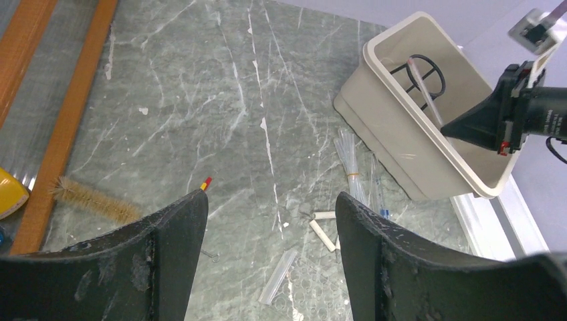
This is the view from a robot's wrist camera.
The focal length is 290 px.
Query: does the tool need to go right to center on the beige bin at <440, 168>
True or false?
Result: true
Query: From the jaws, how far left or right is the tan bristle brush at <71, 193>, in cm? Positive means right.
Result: -23.0
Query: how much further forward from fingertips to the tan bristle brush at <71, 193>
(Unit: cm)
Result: 9.1
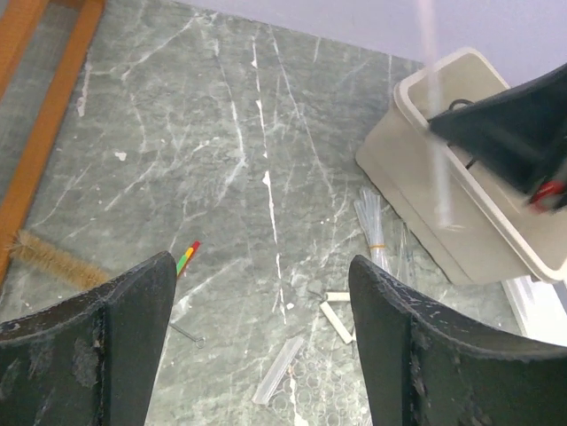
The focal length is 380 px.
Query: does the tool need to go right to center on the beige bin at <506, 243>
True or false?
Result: true
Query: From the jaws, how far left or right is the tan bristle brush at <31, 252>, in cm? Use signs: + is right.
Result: -21.9
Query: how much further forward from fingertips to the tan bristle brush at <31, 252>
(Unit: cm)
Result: 10.9
